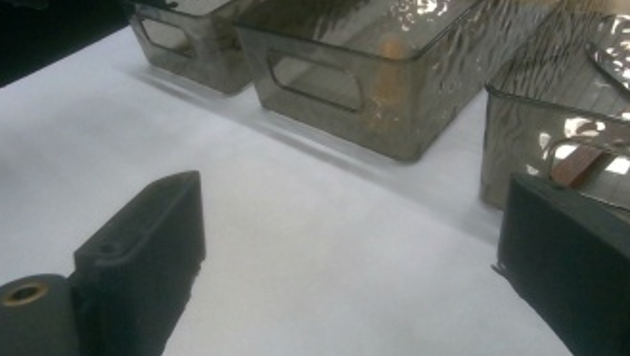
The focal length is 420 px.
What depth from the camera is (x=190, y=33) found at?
0.347 meters

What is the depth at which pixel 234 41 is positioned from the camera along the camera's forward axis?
13.74 inches

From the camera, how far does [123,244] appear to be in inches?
2.62

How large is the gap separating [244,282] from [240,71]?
20.7cm

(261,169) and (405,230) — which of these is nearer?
(405,230)

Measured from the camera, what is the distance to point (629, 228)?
0.071 metres

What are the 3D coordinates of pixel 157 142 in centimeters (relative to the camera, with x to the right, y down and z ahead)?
(-13.0, -2.9, 34.3)

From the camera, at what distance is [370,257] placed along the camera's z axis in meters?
0.227

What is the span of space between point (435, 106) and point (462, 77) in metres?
0.035

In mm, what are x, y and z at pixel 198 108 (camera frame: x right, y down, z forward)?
(-105, -63, 372)

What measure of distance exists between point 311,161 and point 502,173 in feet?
0.416

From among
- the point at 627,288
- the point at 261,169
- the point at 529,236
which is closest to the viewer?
the point at 627,288

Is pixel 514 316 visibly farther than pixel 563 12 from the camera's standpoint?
No

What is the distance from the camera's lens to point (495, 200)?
0.231 m

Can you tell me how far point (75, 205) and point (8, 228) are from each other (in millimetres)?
49

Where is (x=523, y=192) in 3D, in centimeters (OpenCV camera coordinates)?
(4.4, 0.3, 8.8)

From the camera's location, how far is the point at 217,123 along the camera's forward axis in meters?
0.348

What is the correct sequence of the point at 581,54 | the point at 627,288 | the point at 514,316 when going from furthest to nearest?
the point at 581,54 → the point at 514,316 → the point at 627,288

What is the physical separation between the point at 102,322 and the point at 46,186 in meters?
0.319

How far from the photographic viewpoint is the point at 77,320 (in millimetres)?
61

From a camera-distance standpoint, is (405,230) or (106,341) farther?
(405,230)

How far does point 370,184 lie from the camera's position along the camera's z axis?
266 millimetres

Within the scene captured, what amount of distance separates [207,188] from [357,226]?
0.368ft
